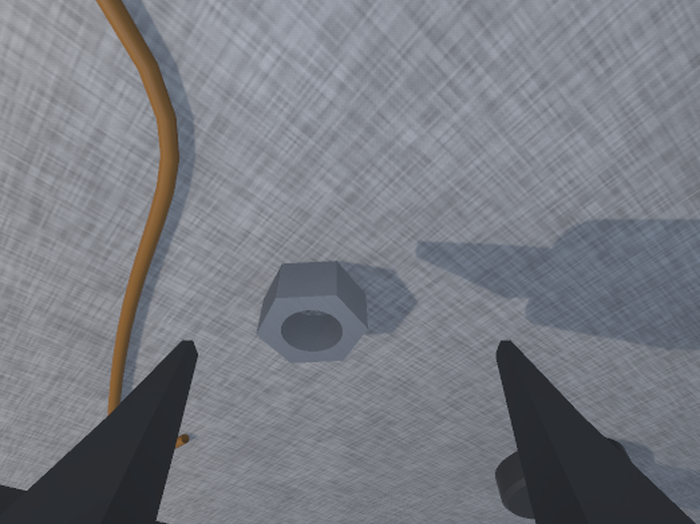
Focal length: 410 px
If you measured from the camera, would the nut at pixel (313, 330) or the spot at pixel (6, 384) be closer?
Answer: The nut at pixel (313, 330).
If you measured from the camera, would the spot at pixel (134, 270) or the spot at pixel (553, 76) be closer?
Answer: The spot at pixel (553, 76).
If you measured from the camera, would the spot at pixel (10, 397) or the spot at pixel (604, 222) be closer?
Answer: The spot at pixel (604, 222).
